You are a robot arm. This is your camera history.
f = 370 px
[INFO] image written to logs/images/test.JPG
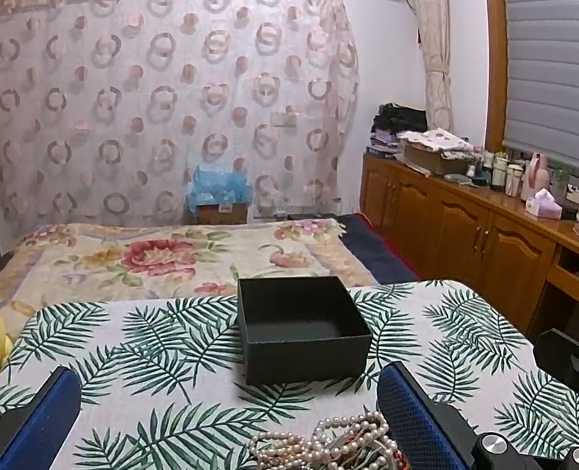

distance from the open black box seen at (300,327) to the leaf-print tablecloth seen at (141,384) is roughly 8.1 in
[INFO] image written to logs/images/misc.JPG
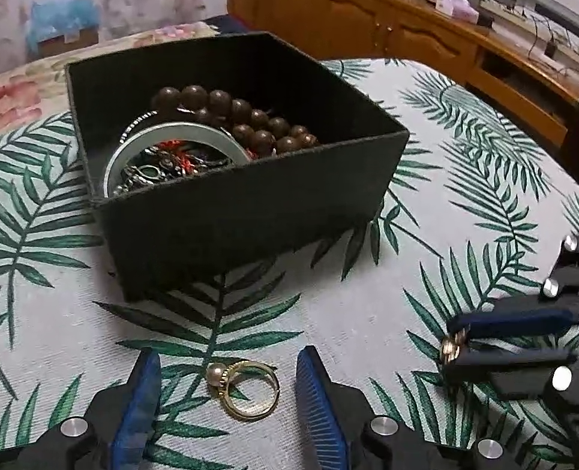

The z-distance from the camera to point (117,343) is 4.9 in.
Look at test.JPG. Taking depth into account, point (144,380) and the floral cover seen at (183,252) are 39.6 in apart.
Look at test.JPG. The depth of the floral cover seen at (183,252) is 51.5 in.
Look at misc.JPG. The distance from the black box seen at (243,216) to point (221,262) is 1.0 in.
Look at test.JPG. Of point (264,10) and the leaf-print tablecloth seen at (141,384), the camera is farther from point (264,10).
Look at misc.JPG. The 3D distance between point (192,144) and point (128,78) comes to 2.4 in.
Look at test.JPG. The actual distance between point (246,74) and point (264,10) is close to 17.3 in.
